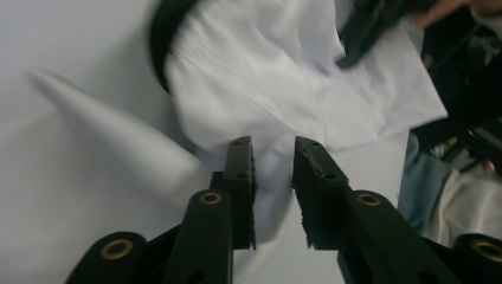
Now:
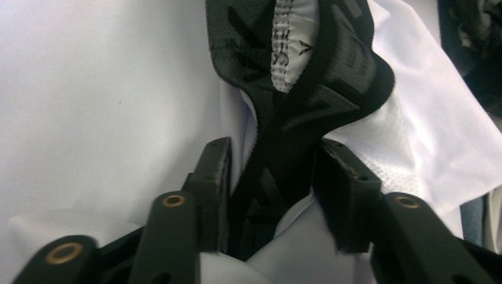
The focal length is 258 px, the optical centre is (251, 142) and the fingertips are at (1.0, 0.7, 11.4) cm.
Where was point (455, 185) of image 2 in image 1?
[403, 117]
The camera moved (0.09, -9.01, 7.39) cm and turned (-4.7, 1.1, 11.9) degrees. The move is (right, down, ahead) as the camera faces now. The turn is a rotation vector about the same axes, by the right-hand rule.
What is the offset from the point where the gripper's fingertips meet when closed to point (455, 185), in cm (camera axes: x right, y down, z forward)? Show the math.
Same point in image 1: (403, 117)
Lens distortion: small
Without the rotation = (403, 117) rotated by (4.7, -1.1, -11.9) degrees = (388, 65)
Shift in y = 65 - 185 = -120 px
Pixels from centre = 65 - 142 = -77 px
Depth = (focal length * move down - pixels from centre * move ahead) / shift = (258 * (-9.01) - (-77) * 7.39) / (-120) = (-2324.58 - (-569.03)) / (-120) = -1755.55 / (-120) = 14.6 cm
Right of the camera: about 11.7 cm
Down from the camera: about 2.5 cm
Offset = (right, down, depth) - fingertips = (11.7, 2.5, 14.6) - (1.0, 0.7, 11.4) = (10.7, 1.8, 3.2) cm
Is that point where the fingertips would close? no
